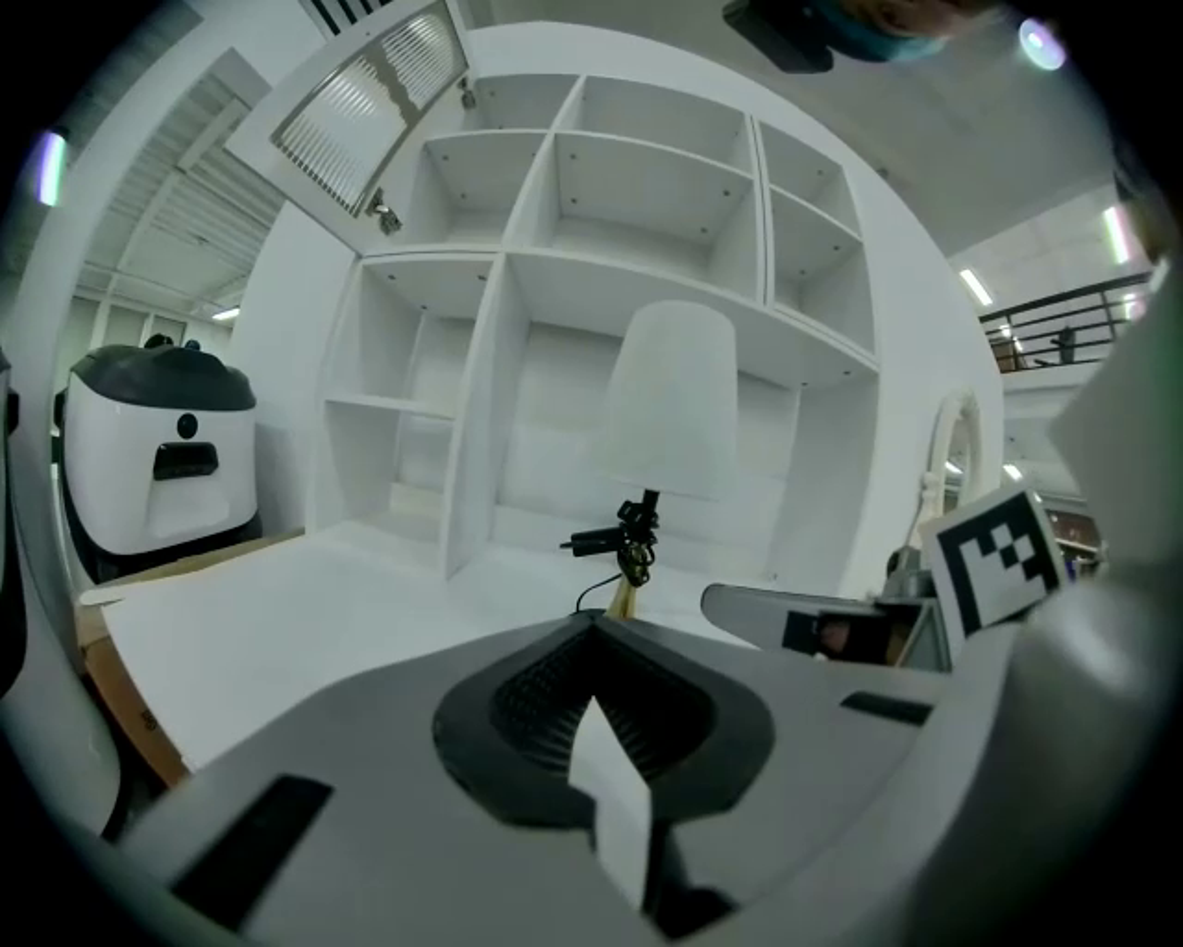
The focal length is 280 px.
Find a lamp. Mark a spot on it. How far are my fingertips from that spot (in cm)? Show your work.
Where the fingertips would meet: pixel (609, 605), depth ≈ 11.0 cm
Lamp: pixel (671, 405), depth ≈ 21.2 cm
Forward = object depth - fingertip depth = 21.2 - 11.0 = 10.2 cm
Right of the fingertips ≈ 5.6 cm
Down from the fingertips ≈ -11.0 cm
Distance = sqrt(forward^2 + right^2 + down^2) = sqrt(10.2^2 + 5.6^2 + (-11.0)^2) = 16.0 cm
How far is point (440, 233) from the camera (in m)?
0.48
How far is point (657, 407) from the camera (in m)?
0.22
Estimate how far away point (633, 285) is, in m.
0.37
